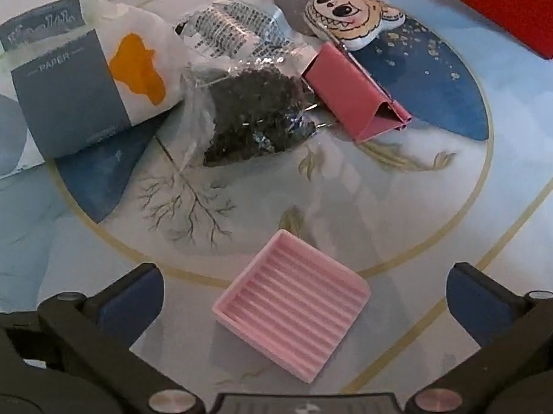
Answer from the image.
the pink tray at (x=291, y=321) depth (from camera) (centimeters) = 15
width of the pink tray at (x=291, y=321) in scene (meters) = 0.04
